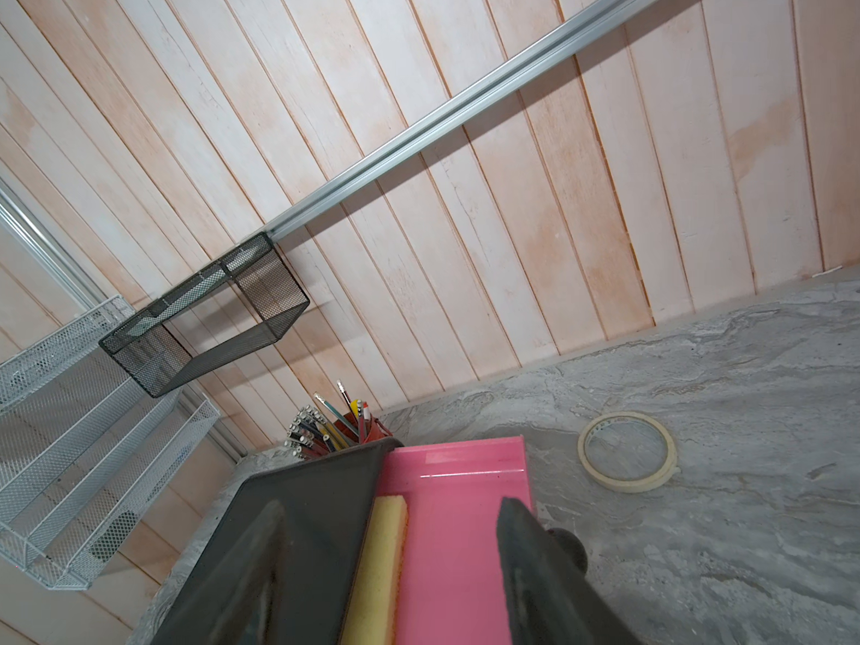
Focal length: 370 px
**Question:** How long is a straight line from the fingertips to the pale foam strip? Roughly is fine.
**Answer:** approx. 211 mm

